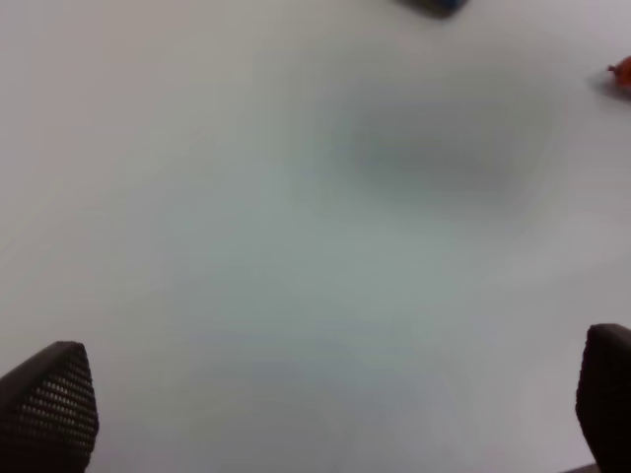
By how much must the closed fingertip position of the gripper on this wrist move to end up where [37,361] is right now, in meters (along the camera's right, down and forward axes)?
(-0.053, -0.009, -0.013)

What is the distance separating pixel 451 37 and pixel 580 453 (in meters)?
0.22

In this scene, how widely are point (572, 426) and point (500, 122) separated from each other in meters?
0.15

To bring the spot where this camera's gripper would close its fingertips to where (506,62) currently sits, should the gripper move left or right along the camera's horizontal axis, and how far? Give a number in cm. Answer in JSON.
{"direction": "right", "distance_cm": 10.1}

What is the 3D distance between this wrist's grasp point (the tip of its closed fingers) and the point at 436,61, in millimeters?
257

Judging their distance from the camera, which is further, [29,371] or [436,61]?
[436,61]

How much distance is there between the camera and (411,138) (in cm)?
31.8

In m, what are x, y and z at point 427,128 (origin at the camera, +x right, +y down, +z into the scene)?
(0.061, -0.060, 0.320)

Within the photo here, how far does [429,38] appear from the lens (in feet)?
1.11

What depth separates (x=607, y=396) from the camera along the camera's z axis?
0.11 meters

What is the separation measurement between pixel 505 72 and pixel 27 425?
11.84 inches

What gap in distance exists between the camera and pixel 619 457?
0.11m

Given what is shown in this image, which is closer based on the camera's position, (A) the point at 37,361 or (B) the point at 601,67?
(A) the point at 37,361

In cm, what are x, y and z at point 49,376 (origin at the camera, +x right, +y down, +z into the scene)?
(-4.5, 2.3, 10.2)

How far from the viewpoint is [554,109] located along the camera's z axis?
314 millimetres

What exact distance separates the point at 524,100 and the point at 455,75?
0.04 meters

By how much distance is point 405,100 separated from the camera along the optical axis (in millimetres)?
326

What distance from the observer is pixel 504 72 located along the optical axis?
32.6 centimetres

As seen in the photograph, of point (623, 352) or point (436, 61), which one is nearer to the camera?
point (623, 352)

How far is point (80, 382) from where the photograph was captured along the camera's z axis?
11.4cm

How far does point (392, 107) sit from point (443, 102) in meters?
0.03

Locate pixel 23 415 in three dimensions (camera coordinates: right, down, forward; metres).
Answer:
(-0.045, 0.027, 0.094)

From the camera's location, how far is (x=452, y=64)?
1.084 ft

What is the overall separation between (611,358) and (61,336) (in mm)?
264
